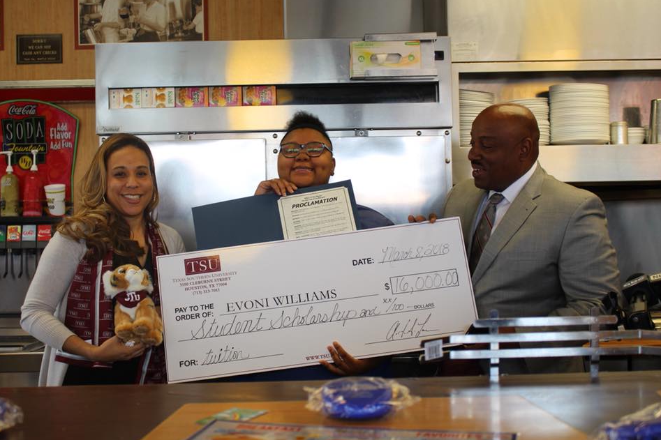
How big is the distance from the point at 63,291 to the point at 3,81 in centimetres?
232

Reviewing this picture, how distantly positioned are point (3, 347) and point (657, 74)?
3.59m

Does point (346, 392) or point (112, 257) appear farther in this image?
point (112, 257)

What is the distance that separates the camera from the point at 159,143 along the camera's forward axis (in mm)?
3150

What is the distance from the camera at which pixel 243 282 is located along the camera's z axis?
2.02 meters

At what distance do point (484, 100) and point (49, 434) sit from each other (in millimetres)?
2755

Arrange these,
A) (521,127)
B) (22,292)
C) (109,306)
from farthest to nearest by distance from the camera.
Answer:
(22,292)
(521,127)
(109,306)

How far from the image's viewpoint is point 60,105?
3.94 m

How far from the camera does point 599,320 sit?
149 centimetres

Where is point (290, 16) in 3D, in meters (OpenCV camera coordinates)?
(-0.21, -1.07, 3.63)

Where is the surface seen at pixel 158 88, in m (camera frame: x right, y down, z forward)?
(-0.79, -0.61, 3.19)

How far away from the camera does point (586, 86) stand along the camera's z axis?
10.9 feet

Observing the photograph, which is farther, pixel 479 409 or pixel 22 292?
pixel 22 292

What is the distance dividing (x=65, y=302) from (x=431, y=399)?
1.25 m

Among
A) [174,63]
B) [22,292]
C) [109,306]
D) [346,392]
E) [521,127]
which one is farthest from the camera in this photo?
[22,292]

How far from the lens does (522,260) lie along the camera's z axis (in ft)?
7.62

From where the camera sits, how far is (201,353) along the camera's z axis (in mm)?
1945

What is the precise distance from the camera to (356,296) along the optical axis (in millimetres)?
2033

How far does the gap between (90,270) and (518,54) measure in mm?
2330

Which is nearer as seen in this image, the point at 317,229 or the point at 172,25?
the point at 317,229

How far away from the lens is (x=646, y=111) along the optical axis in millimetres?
3727

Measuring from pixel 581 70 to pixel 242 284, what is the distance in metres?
2.27

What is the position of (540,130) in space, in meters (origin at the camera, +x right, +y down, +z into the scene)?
(1.03, -0.44, 3.39)
